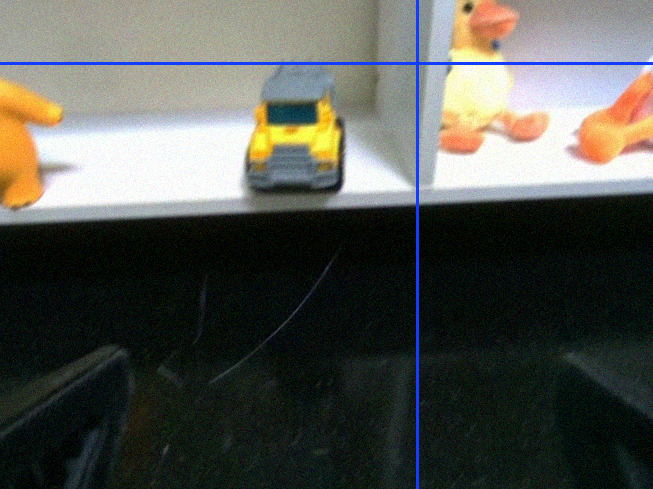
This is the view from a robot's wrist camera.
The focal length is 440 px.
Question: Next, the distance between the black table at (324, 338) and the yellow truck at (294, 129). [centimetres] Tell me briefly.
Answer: Straight line: 14.9 centimeters.

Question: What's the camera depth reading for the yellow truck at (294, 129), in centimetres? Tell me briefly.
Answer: 28.1 centimeters.

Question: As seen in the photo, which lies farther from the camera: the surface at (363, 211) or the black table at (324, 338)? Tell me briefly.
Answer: the surface at (363, 211)

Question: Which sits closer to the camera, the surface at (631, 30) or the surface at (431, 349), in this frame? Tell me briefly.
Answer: The surface at (431, 349) is in front.

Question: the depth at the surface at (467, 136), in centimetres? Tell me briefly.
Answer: About 33.5 centimeters from the camera.

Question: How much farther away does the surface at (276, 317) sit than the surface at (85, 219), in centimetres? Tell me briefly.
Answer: 4.9 centimeters, approximately.

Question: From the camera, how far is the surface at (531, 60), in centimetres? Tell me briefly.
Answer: Around 43.1 centimeters.

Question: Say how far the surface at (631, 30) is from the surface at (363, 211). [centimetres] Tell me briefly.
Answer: Straight line: 30.6 centimeters.

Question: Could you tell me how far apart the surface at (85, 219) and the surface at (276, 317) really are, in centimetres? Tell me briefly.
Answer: 15.3 centimeters or so.

